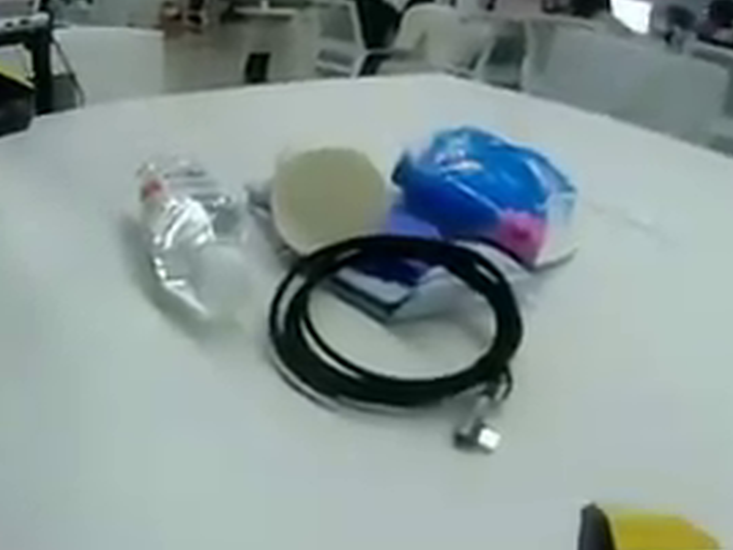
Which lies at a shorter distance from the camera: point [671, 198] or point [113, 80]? point [671, 198]
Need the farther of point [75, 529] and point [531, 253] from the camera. point [531, 253]
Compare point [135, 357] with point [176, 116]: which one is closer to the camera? point [135, 357]
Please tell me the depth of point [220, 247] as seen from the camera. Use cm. ~29.2 cm
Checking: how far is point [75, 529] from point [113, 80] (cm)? ~216.5 cm
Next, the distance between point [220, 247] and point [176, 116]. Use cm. ~51.4 cm
